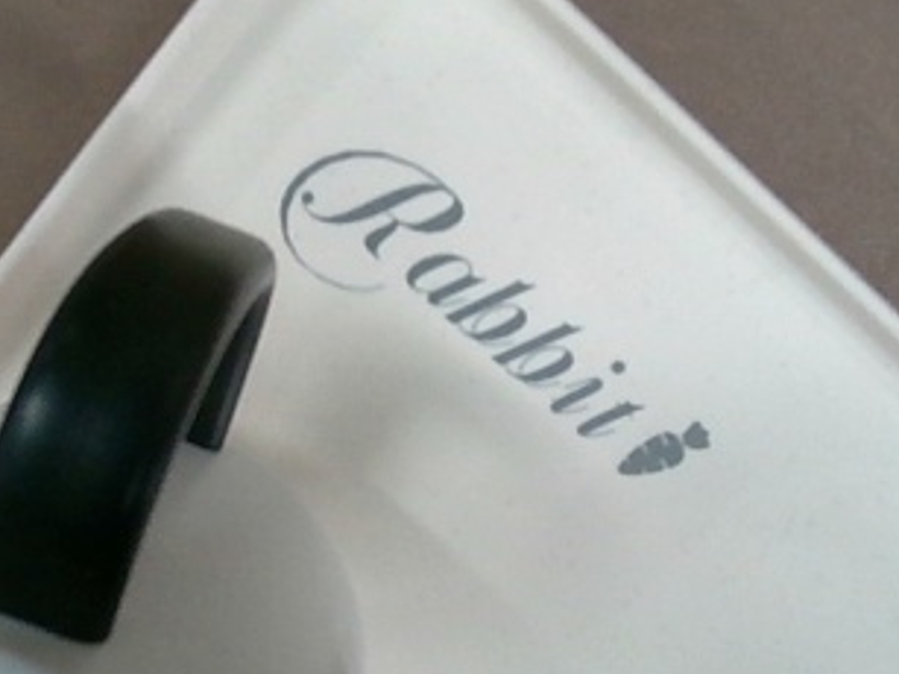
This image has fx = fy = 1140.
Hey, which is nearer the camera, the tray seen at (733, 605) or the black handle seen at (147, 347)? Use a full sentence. Looking at the tray seen at (733, 605) and the black handle seen at (147, 347), what sits nearer the lens is the black handle.
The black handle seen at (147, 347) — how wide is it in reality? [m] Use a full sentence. The span of the black handle seen at (147, 347) from edge to edge is 0.015 m.
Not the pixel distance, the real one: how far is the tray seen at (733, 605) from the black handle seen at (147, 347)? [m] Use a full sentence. A straight line from the tray seen at (733, 605) to the black handle seen at (147, 347) would be 0.145 m long.
